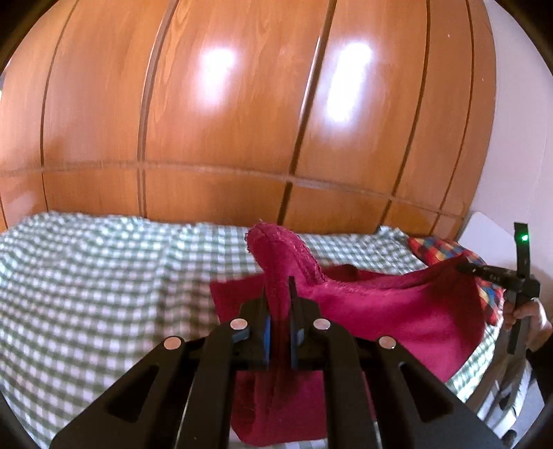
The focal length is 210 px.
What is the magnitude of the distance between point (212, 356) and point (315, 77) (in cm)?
56.3

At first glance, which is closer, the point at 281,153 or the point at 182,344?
the point at 182,344

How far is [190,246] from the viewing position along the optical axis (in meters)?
0.41

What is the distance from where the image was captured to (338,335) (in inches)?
2.74

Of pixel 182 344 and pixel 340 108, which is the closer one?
pixel 182 344

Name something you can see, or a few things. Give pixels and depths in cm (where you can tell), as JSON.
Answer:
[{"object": "red cloth", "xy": [397, 311]}, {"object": "plaid pillow", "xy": [439, 251], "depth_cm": 55.7}, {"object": "bed", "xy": [86, 276]}, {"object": "wooden wardrobe", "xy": [241, 121], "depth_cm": 44.6}]

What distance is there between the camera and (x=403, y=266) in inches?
20.82

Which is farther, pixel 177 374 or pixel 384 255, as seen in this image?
pixel 384 255

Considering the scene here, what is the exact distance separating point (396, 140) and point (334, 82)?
279 millimetres

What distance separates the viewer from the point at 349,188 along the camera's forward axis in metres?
0.61

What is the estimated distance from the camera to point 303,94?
0.44m

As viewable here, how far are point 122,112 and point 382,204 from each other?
832 mm

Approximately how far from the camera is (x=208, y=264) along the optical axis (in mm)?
385

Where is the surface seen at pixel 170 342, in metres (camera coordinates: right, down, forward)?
(-0.039, 0.041, 0.064)

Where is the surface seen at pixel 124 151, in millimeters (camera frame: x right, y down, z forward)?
(-371, -196, 398)

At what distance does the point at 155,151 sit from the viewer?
426mm

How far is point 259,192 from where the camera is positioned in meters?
0.55

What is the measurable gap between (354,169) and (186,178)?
466 mm
